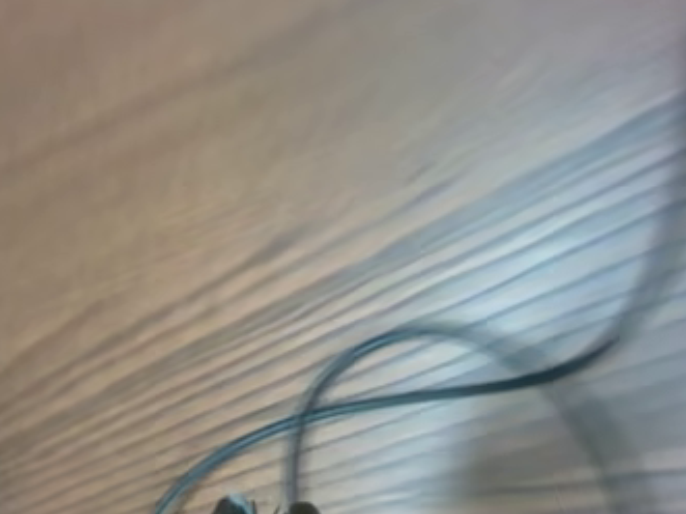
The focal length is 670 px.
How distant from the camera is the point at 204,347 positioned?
293 millimetres

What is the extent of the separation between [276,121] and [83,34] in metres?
0.13

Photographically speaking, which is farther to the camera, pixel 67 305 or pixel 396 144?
pixel 67 305

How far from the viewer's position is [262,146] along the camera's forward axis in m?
0.30

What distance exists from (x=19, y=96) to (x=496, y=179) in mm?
253

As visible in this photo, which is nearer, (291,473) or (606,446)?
(606,446)

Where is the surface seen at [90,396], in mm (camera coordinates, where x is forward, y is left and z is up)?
(306, 120, -66)

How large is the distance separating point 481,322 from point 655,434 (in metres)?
0.07

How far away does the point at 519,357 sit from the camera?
25.5cm

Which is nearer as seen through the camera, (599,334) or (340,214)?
(599,334)

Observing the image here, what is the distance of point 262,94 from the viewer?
306mm

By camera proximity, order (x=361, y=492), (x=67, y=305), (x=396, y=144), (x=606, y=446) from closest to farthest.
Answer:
(x=606, y=446), (x=361, y=492), (x=396, y=144), (x=67, y=305)

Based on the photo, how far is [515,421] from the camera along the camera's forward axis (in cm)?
25.1

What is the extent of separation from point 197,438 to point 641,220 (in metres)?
0.20

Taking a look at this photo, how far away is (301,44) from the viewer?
30.4cm

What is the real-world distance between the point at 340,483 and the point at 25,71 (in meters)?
0.27

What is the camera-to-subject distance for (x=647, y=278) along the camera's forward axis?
247 millimetres

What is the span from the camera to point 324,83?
29.8 cm

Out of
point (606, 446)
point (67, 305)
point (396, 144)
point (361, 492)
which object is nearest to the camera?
point (606, 446)

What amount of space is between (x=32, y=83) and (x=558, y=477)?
31.6 cm

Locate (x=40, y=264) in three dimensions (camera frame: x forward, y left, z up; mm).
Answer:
(328, 153, -4)

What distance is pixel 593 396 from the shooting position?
245 millimetres

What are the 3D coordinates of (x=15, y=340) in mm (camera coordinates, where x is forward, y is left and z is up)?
(324, 166, -42)
